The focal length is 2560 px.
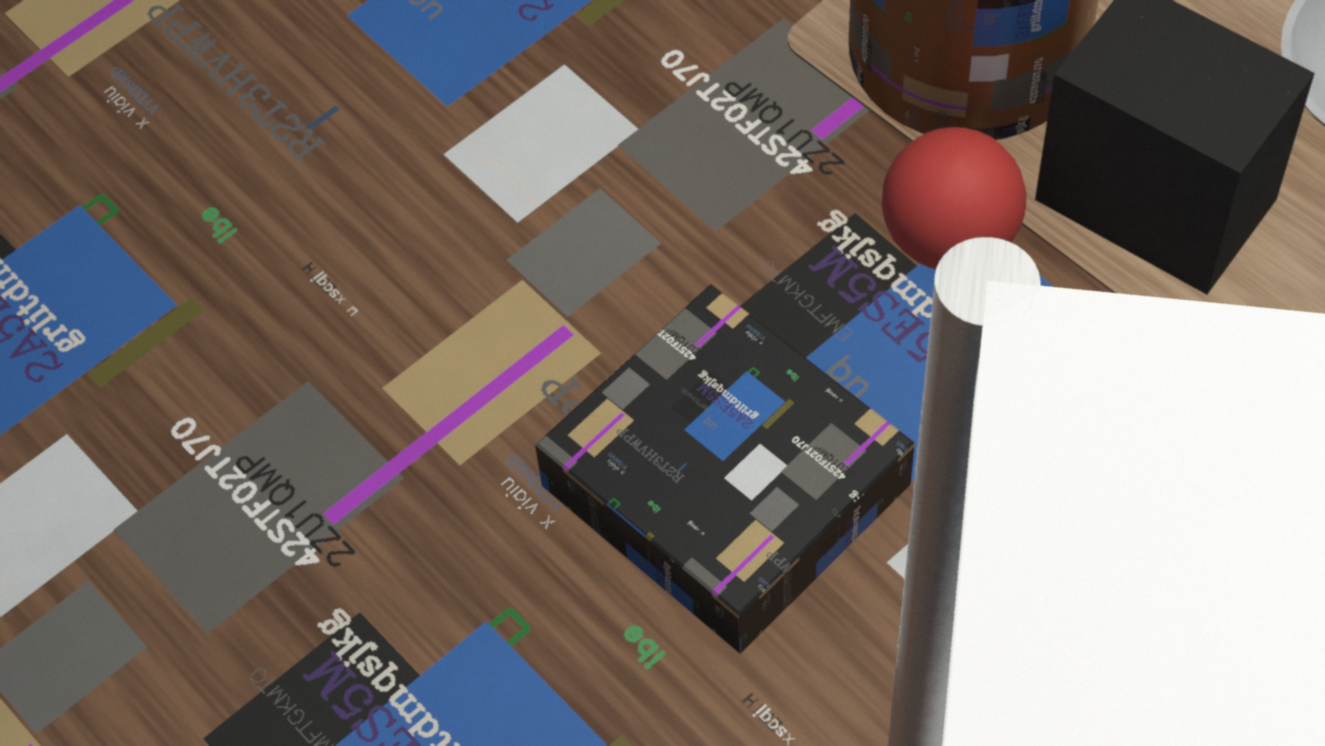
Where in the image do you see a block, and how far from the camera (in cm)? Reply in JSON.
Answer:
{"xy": [1170, 136], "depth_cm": 75.2}

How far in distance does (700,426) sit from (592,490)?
1.48 inches

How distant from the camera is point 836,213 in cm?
82.3

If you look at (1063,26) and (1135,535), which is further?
(1063,26)

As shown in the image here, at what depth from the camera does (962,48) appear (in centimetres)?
78.6

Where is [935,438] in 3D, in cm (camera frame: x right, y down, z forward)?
(5.1, 1.2, 47.9)

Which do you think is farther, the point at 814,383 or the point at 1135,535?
the point at 814,383

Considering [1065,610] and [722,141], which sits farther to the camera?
[722,141]

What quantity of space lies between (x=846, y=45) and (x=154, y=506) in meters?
0.274

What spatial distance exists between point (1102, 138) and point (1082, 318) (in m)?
0.347

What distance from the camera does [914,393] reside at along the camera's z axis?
2.587 ft

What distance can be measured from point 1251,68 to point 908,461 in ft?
0.512

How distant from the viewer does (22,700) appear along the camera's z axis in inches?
29.43

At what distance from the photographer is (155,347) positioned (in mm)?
807

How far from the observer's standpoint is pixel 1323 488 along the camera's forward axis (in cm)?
42.0

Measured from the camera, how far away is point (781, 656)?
74.6 centimetres

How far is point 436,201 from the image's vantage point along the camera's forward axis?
2.729ft

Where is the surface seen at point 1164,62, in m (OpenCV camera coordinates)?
(0.150, -0.093, 0.765)
